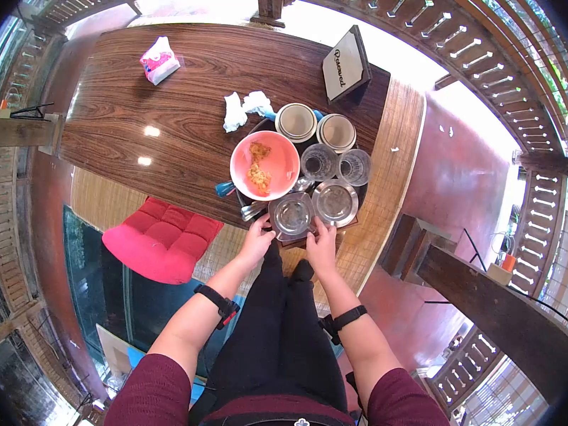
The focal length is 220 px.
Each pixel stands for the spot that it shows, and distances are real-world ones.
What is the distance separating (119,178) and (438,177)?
4.688 ft

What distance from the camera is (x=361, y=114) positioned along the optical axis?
1.749 ft

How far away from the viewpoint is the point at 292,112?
0.500 m

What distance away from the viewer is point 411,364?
4.123ft

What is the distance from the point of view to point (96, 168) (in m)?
0.524

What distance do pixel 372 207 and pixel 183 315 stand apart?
913 millimetres

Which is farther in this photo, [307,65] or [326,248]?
[307,65]

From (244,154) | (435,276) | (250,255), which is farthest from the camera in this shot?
(435,276)

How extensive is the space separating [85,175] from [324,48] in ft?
4.583

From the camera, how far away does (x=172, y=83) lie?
1.651ft

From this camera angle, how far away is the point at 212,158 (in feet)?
1.804

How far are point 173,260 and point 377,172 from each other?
0.939 meters

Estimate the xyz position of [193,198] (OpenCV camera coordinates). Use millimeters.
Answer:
(-250, -40, 567)

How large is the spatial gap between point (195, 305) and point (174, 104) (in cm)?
53.2

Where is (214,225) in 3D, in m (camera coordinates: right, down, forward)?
(-0.295, 0.053, 0.893)

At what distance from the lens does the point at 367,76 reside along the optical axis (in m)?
0.346

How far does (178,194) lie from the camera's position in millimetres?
562

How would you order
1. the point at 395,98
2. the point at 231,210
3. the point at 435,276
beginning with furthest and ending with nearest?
the point at 395,98 → the point at 435,276 → the point at 231,210

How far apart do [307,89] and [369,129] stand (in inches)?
8.12

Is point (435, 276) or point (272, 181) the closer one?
point (272, 181)

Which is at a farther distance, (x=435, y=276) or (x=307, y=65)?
(x=435, y=276)

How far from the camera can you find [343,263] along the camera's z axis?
102.3cm

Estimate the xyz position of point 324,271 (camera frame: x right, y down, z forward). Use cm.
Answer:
(8.3, 11.9, 42.5)
